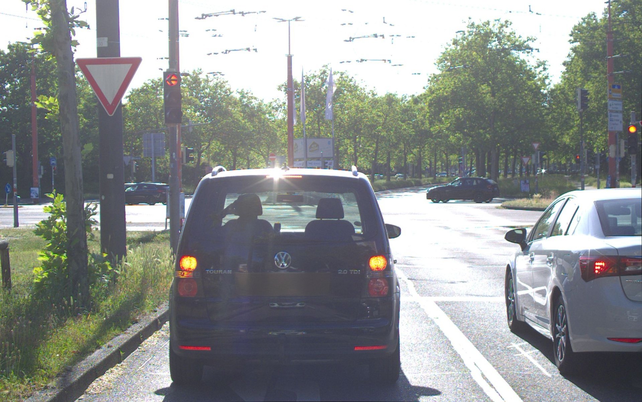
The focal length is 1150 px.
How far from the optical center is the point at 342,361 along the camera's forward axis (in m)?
7.96

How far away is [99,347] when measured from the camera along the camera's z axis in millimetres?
9618

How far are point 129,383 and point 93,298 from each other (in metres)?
3.93

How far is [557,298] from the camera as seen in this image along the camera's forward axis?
9.45 meters

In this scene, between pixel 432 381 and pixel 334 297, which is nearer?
pixel 334 297

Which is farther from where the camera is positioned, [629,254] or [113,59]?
[113,59]

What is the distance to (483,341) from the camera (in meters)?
11.1

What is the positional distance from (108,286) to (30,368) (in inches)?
148

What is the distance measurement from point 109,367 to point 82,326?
1671mm

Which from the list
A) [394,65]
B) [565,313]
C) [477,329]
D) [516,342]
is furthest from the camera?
[394,65]

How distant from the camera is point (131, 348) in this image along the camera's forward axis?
387 inches

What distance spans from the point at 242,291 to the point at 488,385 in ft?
6.68

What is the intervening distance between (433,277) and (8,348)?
423 inches

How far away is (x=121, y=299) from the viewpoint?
12779 mm

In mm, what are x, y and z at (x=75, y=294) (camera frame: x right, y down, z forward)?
(-2521, 1002, 11852)

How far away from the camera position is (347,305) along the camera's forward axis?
7.98m

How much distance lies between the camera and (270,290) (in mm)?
8022

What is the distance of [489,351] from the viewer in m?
10.3

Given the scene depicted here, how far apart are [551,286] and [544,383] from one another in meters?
1.18

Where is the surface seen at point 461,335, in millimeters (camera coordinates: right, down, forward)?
(1433, 1378, 11471)

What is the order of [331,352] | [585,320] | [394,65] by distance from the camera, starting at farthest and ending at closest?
[394,65] → [585,320] → [331,352]

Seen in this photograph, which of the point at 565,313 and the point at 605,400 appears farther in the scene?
the point at 565,313

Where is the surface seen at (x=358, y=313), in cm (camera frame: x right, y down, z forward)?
(27, 81, 799)
